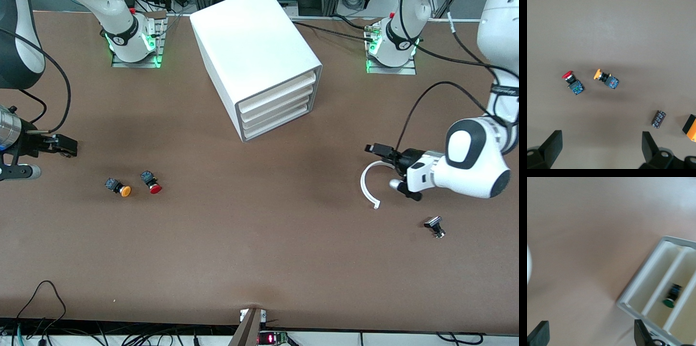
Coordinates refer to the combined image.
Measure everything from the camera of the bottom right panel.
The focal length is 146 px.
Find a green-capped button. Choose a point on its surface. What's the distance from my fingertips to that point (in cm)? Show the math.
Where the fingertips would meet: pixel (592, 323), depth ≈ 16.4 cm
Green-capped button: pixel (669, 297), depth ≈ 47.7 cm
Forward = object depth − fingertip depth = 47.7 − 16.4 = 31.3 cm
Right of the fingertips ≈ 23.6 cm
Down from the fingertips ≈ 3.3 cm
Straight-line distance = √(forward² + right² + down²) = √(31.3² + 23.6² + 3.3²) = 39.3 cm
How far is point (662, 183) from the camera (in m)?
0.385
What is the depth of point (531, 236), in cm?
21.7
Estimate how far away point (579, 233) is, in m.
0.271
